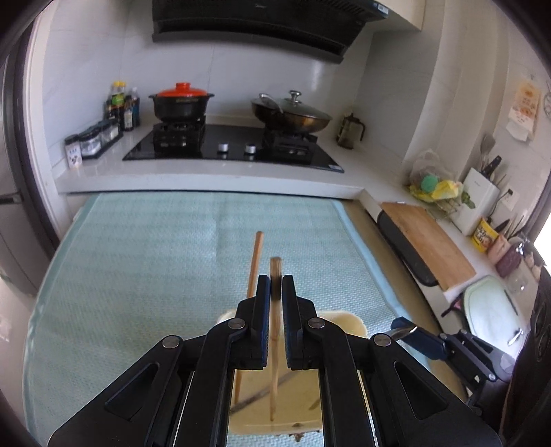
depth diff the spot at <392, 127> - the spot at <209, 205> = 23.0 cm
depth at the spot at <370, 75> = 81.0 cm
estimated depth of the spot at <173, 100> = 55.6 cm
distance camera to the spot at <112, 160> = 51.3 cm
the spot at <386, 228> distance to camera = 53.5 cm
